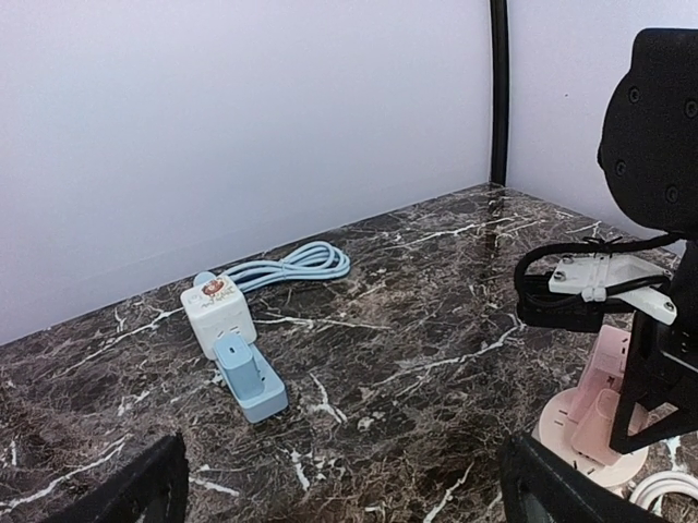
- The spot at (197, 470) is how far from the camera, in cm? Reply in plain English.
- About 26.7 cm from the camera.
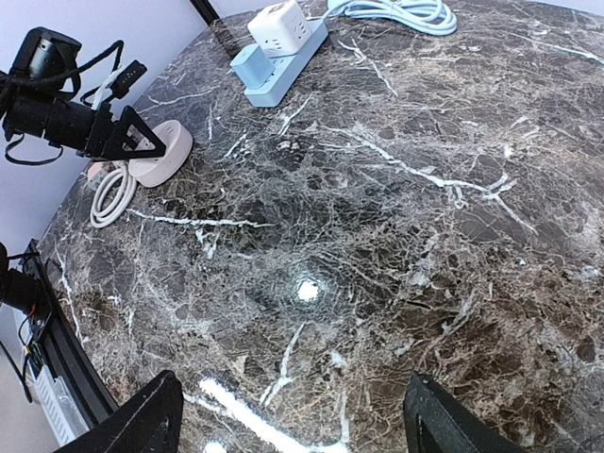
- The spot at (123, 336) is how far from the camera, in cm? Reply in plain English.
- About 30.7 cm from the camera.
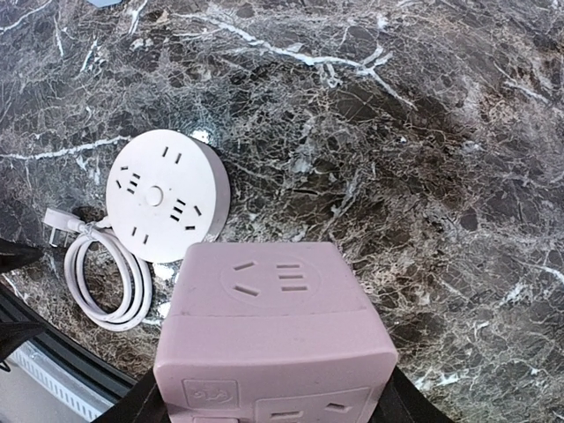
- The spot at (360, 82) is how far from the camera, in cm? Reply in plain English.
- About 20.6 cm from the camera.
